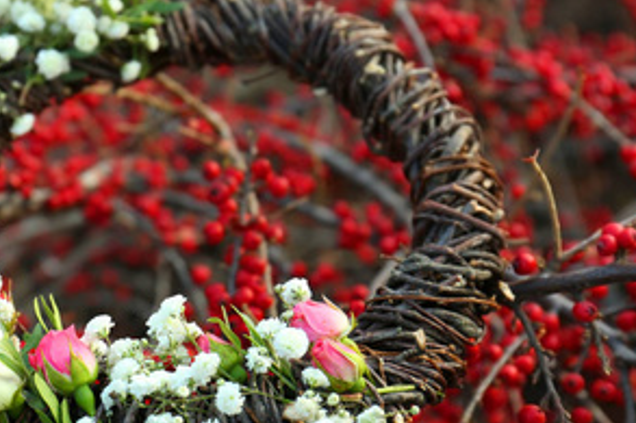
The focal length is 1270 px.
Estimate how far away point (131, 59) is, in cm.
55.5
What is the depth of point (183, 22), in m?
0.552
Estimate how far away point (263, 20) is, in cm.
54.4
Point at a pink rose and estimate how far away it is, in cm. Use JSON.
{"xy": [64, 361], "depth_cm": 41.7}
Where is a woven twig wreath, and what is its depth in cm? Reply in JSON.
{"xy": [57, 369], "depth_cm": 41.6}
